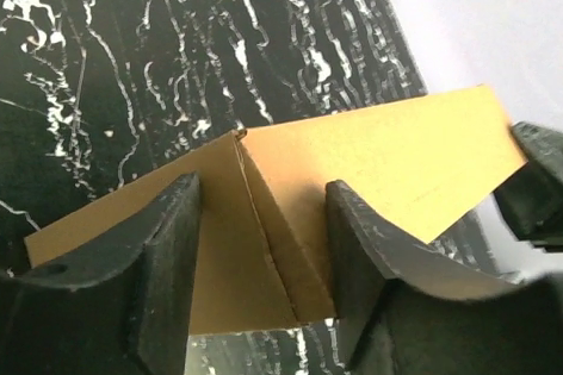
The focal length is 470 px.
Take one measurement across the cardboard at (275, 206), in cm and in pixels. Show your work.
Actual span ≈ 6.0 cm
Opposite edges: (261, 128), (298, 325)
Apparent span = sqrt((298 - 261)^2 + (325 - 128)^2) = 200 px
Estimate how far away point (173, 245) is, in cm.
10.3
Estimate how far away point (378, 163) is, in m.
0.181
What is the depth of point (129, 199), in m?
0.177
